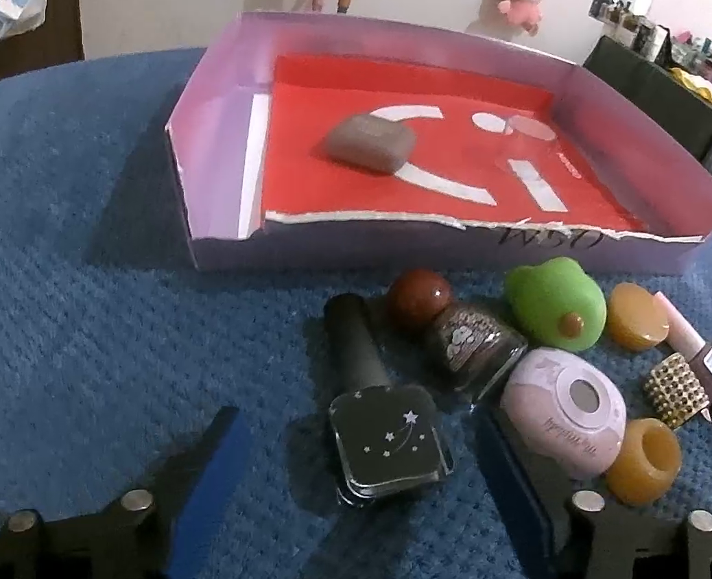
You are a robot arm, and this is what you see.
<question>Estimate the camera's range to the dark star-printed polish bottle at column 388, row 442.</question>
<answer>118 mm</answer>
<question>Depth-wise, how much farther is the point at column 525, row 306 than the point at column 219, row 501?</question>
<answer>73 mm</answer>
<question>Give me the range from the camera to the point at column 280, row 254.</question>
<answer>166 mm</answer>
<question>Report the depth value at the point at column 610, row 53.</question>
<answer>1190 mm</answer>
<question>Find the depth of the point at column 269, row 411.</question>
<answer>138 mm</answer>
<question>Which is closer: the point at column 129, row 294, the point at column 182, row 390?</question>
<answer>the point at column 182, row 390</answer>
